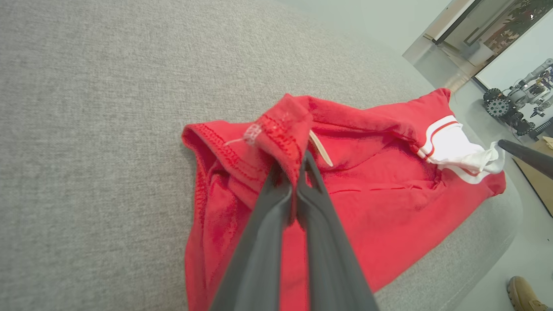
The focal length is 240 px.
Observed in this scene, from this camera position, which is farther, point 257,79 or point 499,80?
point 499,80

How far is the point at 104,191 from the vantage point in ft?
0.37

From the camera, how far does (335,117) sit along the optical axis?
0.17 meters

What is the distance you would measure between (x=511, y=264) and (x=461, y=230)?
104.6 cm

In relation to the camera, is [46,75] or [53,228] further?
[46,75]

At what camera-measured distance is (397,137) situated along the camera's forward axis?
0.780ft

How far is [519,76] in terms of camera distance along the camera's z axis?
2.68m

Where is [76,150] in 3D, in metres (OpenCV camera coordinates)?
(-0.094, -0.002, 0.114)

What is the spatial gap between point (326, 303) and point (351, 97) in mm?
243

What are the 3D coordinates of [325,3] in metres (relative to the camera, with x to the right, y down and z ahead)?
(0.164, -0.506, 0.764)

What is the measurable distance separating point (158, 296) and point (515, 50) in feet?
14.12

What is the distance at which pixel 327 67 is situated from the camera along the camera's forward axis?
28.0 centimetres

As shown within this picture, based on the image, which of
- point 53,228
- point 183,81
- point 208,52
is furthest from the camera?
point 208,52

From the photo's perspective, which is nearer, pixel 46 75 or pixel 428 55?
pixel 46 75

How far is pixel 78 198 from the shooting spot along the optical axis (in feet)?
0.35

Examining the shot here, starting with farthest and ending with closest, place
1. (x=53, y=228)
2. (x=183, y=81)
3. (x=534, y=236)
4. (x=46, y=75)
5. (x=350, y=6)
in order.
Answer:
(x=534, y=236) > (x=350, y=6) > (x=183, y=81) > (x=46, y=75) > (x=53, y=228)

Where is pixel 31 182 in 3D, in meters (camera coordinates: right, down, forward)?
(-0.103, 0.012, 0.101)

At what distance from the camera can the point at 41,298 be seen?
0.09 metres

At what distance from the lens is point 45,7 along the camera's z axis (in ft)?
0.48

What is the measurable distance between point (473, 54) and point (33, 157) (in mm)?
4990

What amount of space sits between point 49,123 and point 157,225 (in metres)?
0.07

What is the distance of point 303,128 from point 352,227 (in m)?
0.10

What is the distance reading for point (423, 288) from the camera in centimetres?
18.9
